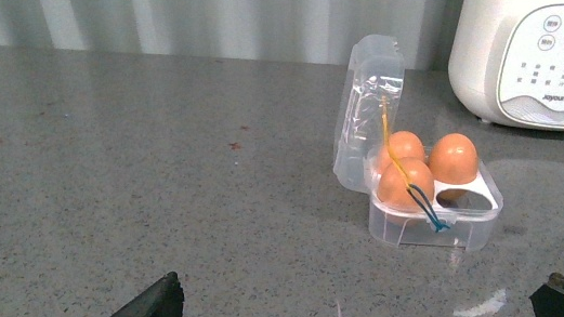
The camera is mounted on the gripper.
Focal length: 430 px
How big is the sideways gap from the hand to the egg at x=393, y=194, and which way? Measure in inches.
1.8 inches right
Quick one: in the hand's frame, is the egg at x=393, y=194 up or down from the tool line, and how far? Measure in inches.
3.4 inches down
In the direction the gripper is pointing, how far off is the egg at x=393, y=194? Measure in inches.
Around 7.7 inches
